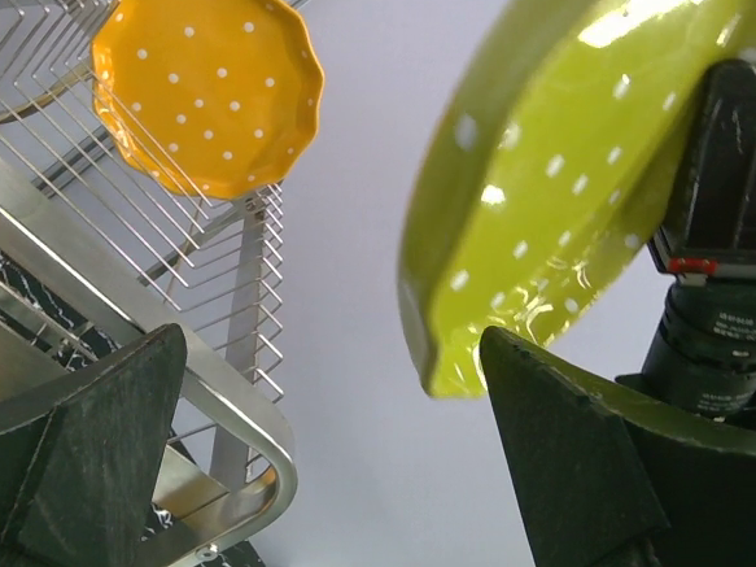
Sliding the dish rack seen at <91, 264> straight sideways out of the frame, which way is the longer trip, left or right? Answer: Right
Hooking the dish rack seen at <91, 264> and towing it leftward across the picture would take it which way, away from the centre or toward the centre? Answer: Away from the centre
